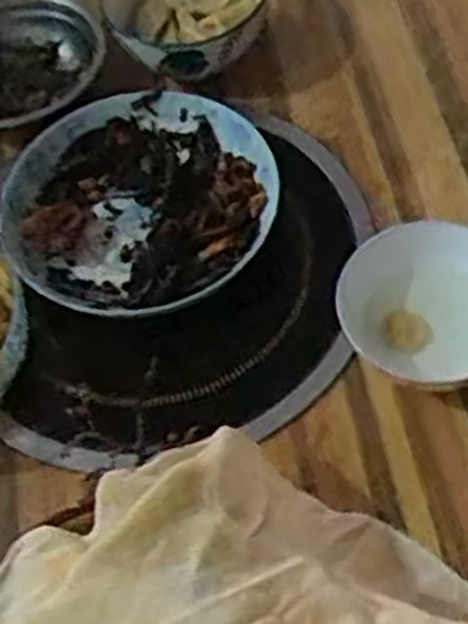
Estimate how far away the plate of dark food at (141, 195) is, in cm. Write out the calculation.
Endpoints: (0, 202), (280, 200)
Physical size ≈ 20.3 cm
Apparent size = √((280 - 0)² + (202 - 200)²) = 280 px
Focal length ≈ 950 px
Distance = focal length · physical size / apparent size = 950 · 20.3 / 280 = 68.9 cm
